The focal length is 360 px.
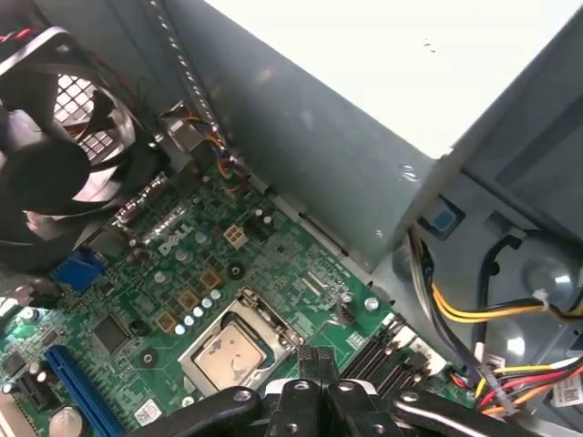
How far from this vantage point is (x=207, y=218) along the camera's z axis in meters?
0.249

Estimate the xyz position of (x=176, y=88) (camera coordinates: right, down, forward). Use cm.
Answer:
(-6.9, -8.1, 21.6)

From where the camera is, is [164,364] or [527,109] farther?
[164,364]

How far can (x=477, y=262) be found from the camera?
0.762ft

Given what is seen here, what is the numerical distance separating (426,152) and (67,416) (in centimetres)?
24.2

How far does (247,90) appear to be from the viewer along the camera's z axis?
15.4 cm

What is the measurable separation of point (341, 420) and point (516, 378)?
11.8 centimetres

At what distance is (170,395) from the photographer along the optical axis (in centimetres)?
21.4

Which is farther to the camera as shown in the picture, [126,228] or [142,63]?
[126,228]

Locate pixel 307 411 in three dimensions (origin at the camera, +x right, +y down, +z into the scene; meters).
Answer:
(0.004, 0.049, 0.094)

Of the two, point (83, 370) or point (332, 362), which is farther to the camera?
point (83, 370)

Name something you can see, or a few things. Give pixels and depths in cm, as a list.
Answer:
- cpu [232,353]: 21.2 cm
- black fan [46,155]: 14.8 cm

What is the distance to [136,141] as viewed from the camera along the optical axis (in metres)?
0.184

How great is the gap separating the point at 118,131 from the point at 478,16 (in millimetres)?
173

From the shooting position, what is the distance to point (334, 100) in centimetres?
10.6

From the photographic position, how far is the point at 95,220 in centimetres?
19.8

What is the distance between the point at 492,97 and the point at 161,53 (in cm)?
16.4

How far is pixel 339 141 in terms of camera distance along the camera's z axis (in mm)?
125
